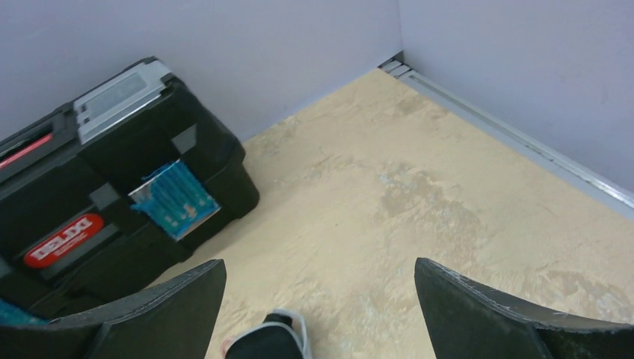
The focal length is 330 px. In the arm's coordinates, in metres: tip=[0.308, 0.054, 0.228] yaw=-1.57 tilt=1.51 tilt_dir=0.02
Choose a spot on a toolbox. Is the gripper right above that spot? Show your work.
Toolbox: at (126, 183)
Going straight down, the gripper lands: below the picture
Offset right in the picture ~ -0.237 m
Offset up in the picture ~ 0.173 m
Picture right, in the arm's axes = (cos(yaw), sin(yaw)) = (cos(-1.57), sin(-1.57)) = (0.001, -1.000)
Picture up, in the arm's axes = (-sin(yaw), cos(yaw)) = (1.000, 0.001)
Move = offset right * picture right + offset up * picture up = -0.237 * (0.001, -1.000) + 0.173 * (1.000, 0.001) = (0.173, 0.237) m
Goal = tip + move = (0.308, 0.054) + (0.173, 0.237) = (0.481, 0.291) m
Length of the move = sqrt(0.173**2 + 0.237**2) = 0.293 m
Lined up (within 0.02 m)? 0.293 >= 0.02, so no
